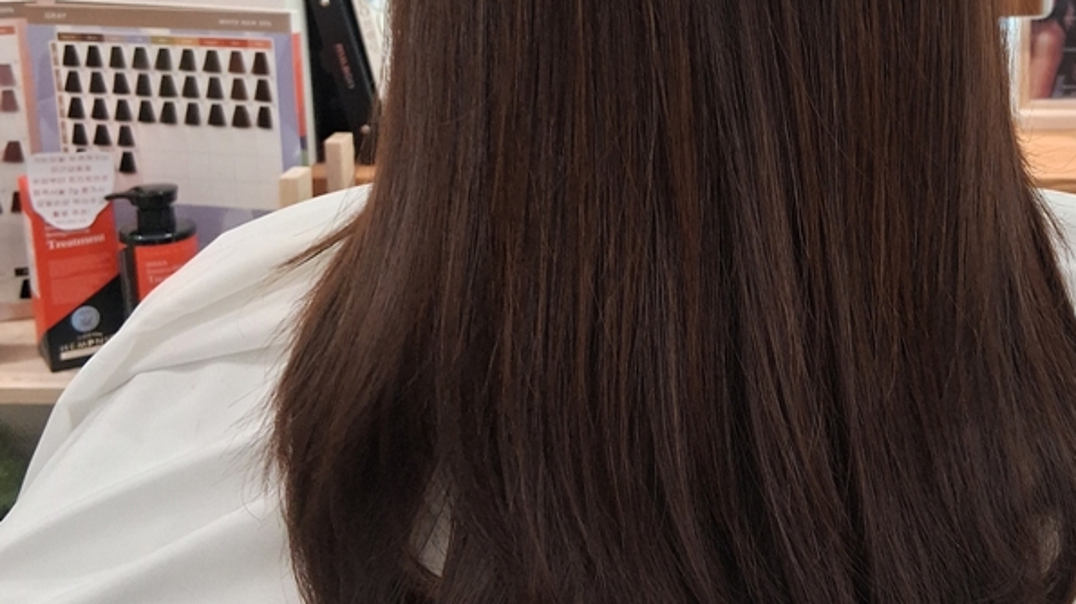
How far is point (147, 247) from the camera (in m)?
1.374
